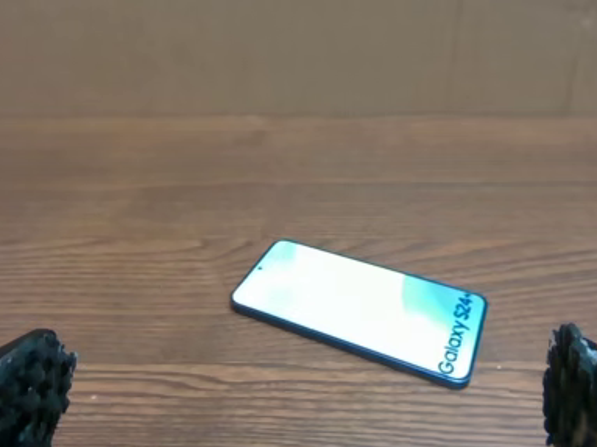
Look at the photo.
- Need depth of the phone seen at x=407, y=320 from the camera. Report lengths in cm.
- Somewhere near 32 centimeters.
- The phone, relative to the gripper: left side or right side?
- Going by the photo, right.
